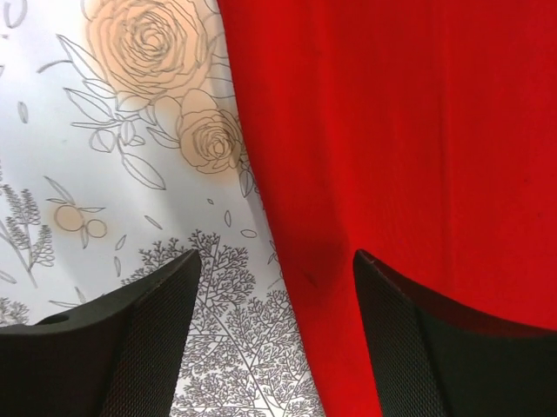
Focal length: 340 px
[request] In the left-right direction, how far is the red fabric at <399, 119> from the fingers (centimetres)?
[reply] 5 centimetres to the right, approximately.
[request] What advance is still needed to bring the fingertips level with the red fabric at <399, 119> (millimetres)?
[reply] Approx. 45 millimetres.
